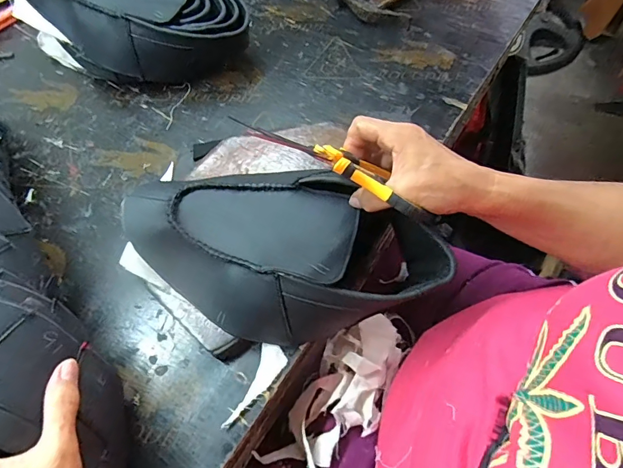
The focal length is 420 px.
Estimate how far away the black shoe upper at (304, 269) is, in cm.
38.3
